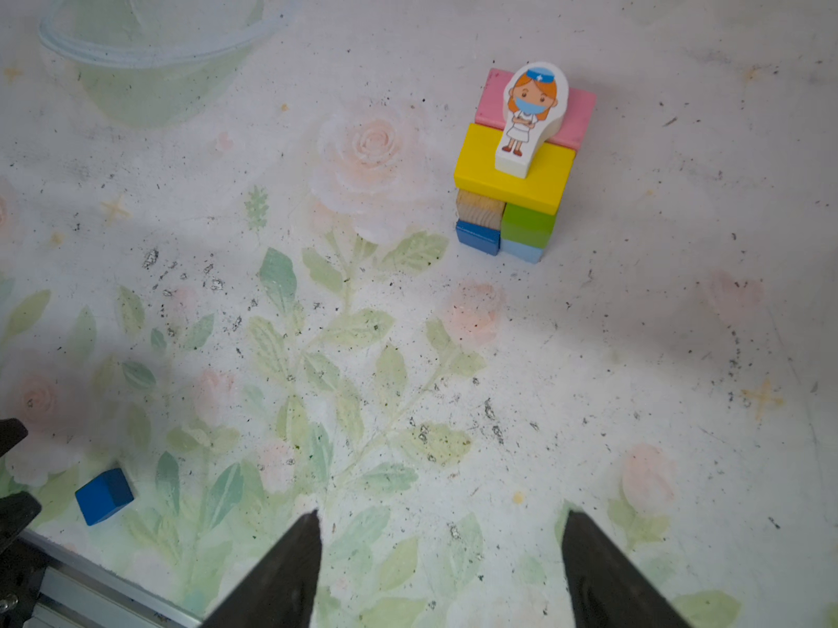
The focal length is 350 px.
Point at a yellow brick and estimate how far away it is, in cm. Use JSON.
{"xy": [537, 192], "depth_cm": 18.8}
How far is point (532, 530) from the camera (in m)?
0.25
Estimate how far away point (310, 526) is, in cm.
8.8
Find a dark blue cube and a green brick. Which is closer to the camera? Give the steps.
Dark blue cube: pixel (104, 495), depth ≈ 28.2 cm
Green brick: pixel (527, 227), depth ≈ 20.6 cm
Comparison: 20.6 < 28.2
Closer to the camera: green brick
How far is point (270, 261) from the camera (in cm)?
29.0
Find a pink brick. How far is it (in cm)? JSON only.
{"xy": [572, 132], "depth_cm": 18.7}
